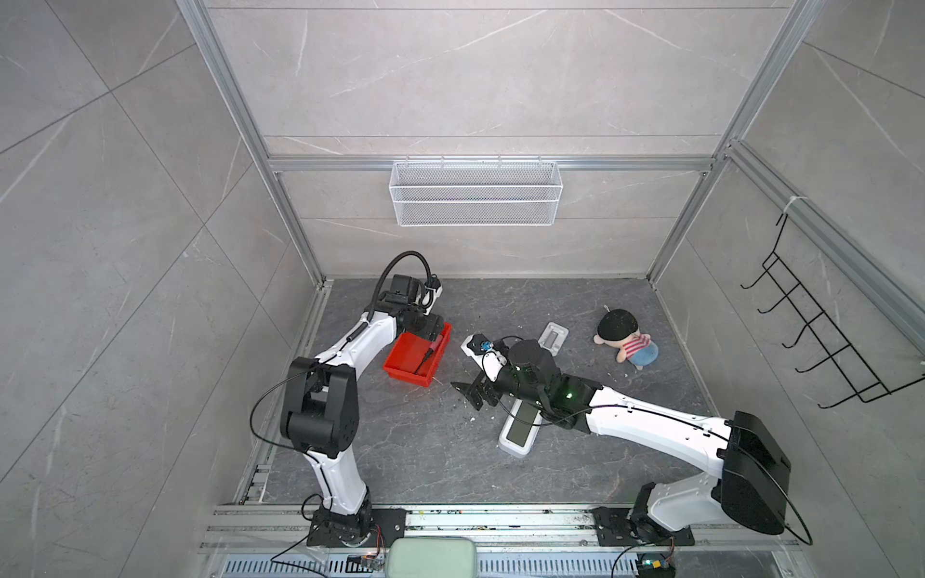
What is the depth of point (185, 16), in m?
0.688
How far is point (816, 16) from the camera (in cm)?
69.3
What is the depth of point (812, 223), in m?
0.676
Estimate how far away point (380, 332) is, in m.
0.631
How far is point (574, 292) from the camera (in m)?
1.195
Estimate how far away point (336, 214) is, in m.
1.075
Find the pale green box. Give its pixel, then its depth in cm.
(405, 556), 69.0 cm
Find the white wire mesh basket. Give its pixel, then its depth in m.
(418, 199), 0.959 m
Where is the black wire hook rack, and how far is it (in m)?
(866, 387), 0.592 m
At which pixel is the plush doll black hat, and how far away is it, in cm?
(617, 323), 100.0 cm
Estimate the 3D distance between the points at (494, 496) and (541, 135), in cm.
88.3
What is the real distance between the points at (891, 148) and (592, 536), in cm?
87.7
